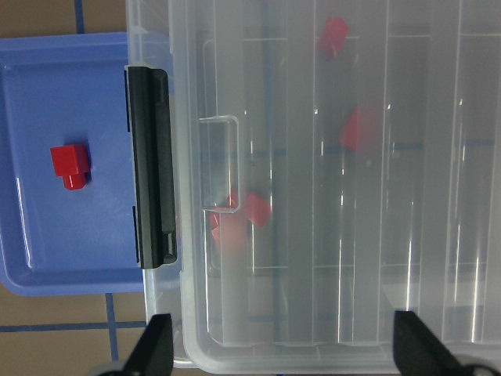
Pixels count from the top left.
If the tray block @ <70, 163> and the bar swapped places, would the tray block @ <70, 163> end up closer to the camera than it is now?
Yes

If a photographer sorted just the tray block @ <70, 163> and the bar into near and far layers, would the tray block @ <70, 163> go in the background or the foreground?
The background

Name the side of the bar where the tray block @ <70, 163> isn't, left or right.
Right

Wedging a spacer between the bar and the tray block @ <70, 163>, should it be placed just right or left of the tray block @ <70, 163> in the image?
Right

